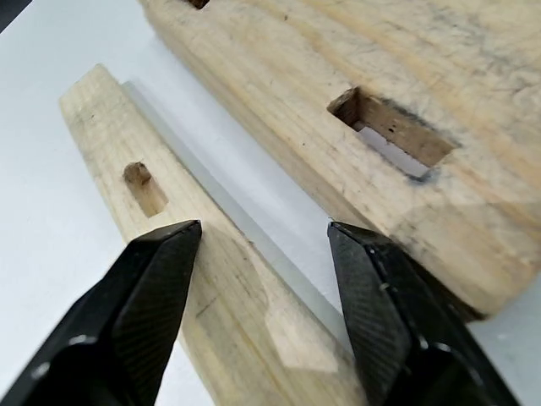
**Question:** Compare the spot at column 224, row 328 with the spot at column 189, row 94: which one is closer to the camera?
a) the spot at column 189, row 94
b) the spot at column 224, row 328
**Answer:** b) the spot at column 224, row 328

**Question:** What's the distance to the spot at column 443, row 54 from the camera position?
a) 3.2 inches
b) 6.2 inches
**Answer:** a) 3.2 inches

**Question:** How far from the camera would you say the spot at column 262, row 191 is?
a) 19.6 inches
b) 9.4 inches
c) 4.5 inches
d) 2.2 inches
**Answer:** c) 4.5 inches

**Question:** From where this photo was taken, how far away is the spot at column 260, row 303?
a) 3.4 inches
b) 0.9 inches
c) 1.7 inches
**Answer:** a) 3.4 inches

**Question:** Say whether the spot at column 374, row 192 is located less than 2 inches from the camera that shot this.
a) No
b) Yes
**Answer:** a) No

